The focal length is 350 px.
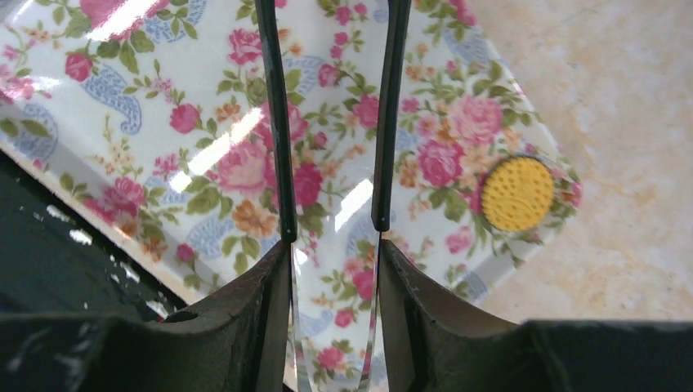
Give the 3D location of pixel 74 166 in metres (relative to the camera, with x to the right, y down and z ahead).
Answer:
(-0.140, -0.017, 0.179)

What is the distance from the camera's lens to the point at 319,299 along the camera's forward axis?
0.225 meters

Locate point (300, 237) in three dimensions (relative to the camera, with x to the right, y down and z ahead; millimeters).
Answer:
(-28, 23, 212)

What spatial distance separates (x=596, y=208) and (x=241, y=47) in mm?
253

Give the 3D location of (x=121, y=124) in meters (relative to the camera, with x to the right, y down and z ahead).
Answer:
(-0.117, -0.038, 0.182)

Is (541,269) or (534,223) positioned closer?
(534,223)

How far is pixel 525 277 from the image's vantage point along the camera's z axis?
0.251 meters

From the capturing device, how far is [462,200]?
22.4cm

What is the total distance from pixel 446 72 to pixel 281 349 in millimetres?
171

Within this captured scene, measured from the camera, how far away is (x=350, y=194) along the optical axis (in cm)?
21.1

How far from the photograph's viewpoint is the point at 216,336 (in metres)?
0.052

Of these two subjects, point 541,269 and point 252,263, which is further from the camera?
point 541,269

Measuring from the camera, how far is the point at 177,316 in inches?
2.82

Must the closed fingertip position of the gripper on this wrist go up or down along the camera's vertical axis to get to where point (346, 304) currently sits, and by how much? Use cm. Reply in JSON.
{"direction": "down", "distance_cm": 4.8}

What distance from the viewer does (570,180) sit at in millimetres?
220

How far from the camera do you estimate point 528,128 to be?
0.695ft

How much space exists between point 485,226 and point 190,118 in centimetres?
19.0

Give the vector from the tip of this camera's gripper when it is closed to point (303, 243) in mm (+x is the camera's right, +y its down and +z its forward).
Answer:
(-22, 7, 65)

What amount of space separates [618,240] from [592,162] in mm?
68

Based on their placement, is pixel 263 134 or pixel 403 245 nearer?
pixel 263 134

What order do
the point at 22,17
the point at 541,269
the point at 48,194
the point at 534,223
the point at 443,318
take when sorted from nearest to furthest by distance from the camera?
the point at 443,318
the point at 22,17
the point at 48,194
the point at 534,223
the point at 541,269

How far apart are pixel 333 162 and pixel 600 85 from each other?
0.586ft

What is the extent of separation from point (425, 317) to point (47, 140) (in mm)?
203

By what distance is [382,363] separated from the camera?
238mm

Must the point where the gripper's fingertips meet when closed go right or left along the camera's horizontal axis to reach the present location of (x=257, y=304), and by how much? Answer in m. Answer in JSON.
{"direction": "left", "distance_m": 0.017}

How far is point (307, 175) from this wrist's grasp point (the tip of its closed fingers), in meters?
0.067

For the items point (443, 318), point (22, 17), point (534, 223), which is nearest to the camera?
point (443, 318)
